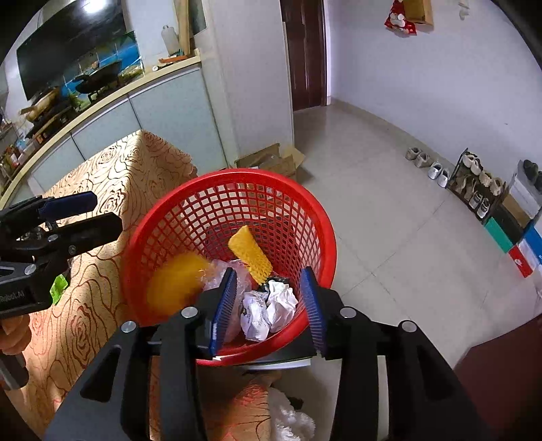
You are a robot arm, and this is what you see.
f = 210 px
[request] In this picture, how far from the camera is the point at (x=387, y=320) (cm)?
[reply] I'd estimate 67.0 centimeters.
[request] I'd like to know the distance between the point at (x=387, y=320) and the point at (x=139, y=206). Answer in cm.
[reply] Around 87.9 centimeters.
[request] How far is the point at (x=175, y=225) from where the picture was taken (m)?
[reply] It's roughly 0.241 meters from the lens.
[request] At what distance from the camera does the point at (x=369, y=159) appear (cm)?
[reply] Approximately 129.2 centimeters.
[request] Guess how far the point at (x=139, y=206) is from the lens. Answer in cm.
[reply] 26.3 centimeters.
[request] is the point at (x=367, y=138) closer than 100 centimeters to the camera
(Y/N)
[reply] N
